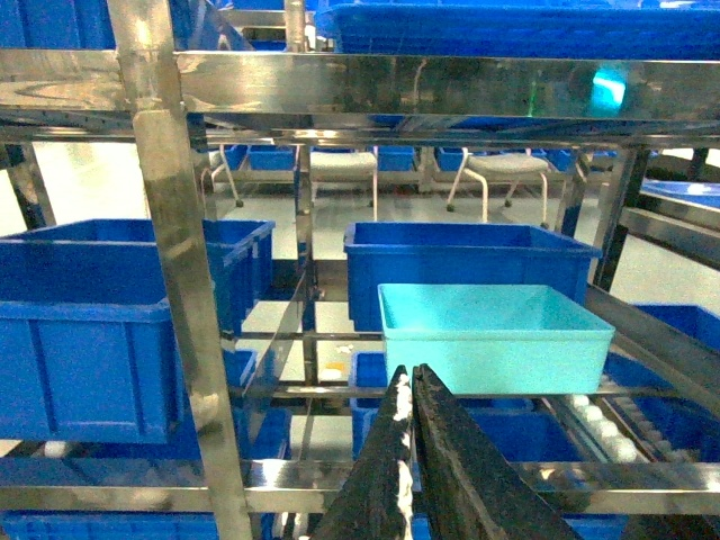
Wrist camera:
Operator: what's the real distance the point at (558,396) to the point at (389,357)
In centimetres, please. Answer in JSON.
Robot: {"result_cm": 25.7}
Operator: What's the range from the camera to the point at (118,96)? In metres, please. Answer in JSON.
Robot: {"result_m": 0.298}
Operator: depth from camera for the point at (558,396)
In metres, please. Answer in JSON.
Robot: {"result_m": 0.659}
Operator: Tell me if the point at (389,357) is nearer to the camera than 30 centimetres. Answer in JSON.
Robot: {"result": false}
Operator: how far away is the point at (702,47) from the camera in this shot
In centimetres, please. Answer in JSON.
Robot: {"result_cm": 32.0}
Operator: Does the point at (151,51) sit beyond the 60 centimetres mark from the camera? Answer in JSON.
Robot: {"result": false}
